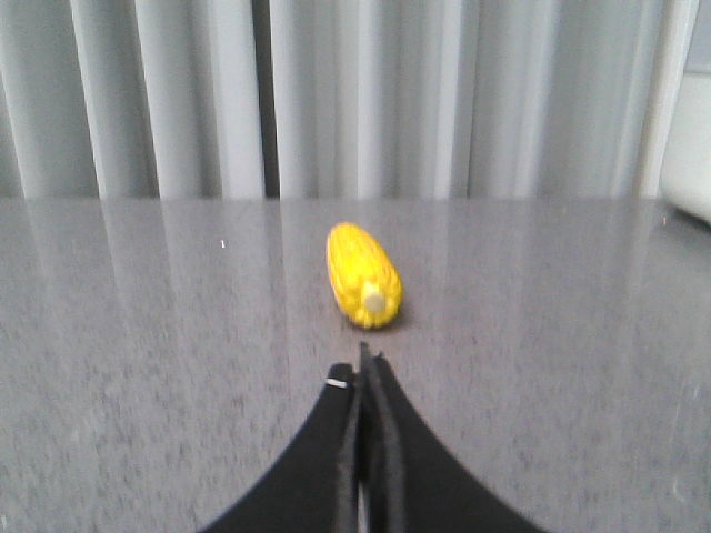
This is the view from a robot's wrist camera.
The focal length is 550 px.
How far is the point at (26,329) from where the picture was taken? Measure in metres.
0.40
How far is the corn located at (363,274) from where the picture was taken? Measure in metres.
0.39
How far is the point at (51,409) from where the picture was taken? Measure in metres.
0.31
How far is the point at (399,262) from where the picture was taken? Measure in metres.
0.54
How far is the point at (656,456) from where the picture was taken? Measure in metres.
0.28
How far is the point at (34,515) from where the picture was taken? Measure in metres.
0.24
